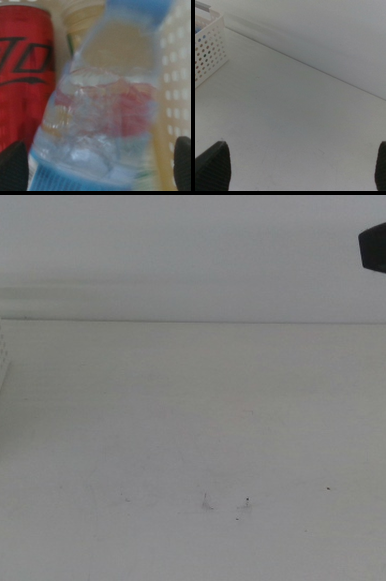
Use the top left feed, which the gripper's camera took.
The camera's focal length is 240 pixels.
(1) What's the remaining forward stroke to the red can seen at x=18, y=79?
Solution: Around 7.9 centimetres forward.
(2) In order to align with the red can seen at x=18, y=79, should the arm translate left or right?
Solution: Left, as far as I can tell.
